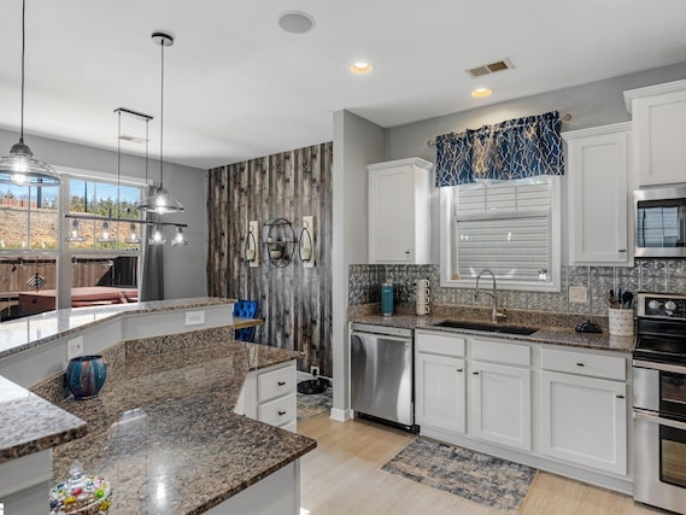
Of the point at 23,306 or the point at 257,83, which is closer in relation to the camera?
the point at 257,83

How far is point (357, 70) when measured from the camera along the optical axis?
2.98m

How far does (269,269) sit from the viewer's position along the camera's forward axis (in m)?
5.44

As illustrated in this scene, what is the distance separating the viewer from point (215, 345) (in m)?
2.63

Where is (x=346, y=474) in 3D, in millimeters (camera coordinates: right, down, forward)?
(27, 1488, 2782)

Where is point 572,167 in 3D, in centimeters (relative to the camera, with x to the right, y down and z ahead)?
(169, -67, 294)

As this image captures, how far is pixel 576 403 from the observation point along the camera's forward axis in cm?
261

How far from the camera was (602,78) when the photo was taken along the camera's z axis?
10.1 ft

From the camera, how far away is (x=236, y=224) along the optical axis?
5827 mm

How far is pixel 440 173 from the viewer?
382 cm

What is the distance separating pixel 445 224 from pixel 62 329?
312cm

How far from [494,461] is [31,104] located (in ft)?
15.8

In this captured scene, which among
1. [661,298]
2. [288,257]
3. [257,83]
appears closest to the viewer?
[661,298]

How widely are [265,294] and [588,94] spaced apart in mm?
4169

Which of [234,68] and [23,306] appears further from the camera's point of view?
[23,306]

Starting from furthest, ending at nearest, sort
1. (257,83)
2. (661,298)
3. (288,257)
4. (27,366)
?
1. (288,257)
2. (257,83)
3. (661,298)
4. (27,366)

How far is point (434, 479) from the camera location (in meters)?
2.69

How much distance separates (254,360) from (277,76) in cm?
210

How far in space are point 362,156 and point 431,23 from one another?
1685mm

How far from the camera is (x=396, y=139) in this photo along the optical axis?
4243 mm

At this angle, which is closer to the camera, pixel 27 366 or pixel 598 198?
pixel 27 366

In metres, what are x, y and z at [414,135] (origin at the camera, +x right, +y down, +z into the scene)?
(0.73, -1.24, 4.10)

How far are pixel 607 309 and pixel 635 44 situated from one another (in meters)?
1.84
